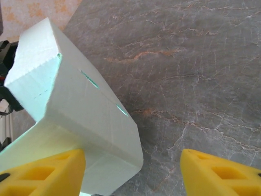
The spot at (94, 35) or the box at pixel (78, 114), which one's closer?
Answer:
The box at pixel (78, 114) is closest.
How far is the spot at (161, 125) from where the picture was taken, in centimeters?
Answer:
Its depth is about 21.6 cm.
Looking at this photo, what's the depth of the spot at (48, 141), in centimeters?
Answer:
I'd estimate 8.2 cm.
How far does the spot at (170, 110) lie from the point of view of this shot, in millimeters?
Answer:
About 216 mm.
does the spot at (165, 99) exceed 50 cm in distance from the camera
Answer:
No
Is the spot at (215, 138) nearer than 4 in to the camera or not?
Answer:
No
